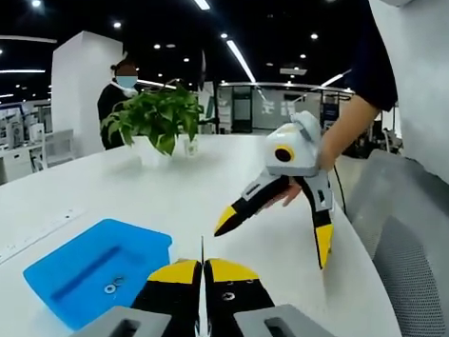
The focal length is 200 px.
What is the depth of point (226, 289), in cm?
7.3
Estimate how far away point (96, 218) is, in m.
0.381
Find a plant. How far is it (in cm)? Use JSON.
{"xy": [164, 113], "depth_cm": 63.0}
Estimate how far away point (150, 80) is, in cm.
504.2
